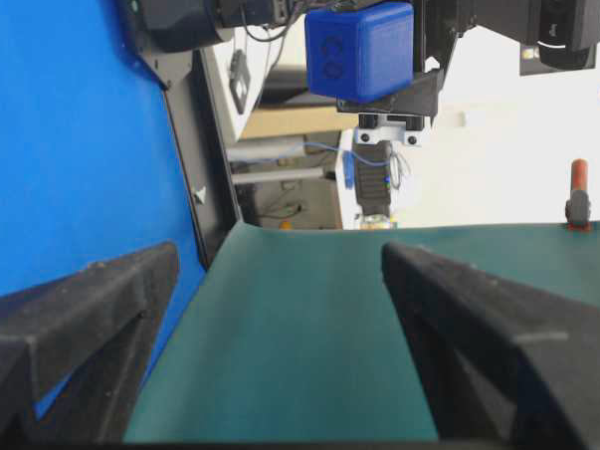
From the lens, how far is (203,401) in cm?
66.3

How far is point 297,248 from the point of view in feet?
3.096

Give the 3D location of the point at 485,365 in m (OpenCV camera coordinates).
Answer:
(0.029, 0.022, 0.101)

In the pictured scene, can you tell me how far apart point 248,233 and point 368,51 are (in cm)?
70.9

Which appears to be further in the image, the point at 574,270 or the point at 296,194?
the point at 296,194

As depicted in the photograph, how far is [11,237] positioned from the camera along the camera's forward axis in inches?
19.55

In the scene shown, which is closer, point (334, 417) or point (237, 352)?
point (334, 417)

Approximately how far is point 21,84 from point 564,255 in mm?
673

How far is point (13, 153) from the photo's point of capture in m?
0.502

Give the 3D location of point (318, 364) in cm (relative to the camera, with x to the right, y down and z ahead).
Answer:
(2.1, 15.3, 70.8)

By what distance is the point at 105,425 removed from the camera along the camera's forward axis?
11.5cm

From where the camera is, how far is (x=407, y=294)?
0.140 m

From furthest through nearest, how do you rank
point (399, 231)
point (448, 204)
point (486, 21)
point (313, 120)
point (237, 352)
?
point (448, 204) → point (313, 120) → point (399, 231) → point (237, 352) → point (486, 21)

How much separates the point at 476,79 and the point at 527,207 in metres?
0.710

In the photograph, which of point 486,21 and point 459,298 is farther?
point 486,21

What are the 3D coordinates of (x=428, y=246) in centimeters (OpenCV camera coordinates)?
(17.7, 2.9, 89.3)

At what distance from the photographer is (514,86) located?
3.177 metres

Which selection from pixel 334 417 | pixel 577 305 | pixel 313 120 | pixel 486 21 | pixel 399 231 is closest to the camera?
pixel 577 305

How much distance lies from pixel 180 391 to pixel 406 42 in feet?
1.577

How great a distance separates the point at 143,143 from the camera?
72.1cm

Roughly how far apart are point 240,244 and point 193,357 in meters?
0.262

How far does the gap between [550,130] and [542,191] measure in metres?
0.308

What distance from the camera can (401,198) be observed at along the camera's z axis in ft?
9.089
